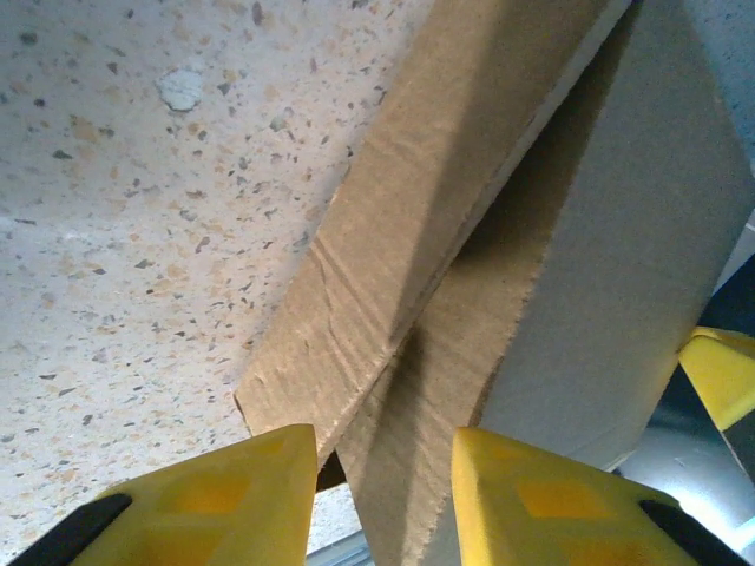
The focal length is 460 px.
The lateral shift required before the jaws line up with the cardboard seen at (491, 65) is twenty-one millimetres to the right.
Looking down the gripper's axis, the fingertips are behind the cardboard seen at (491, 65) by thirty-three millimetres.
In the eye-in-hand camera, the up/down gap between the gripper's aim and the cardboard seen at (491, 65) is seventy millimetres up.
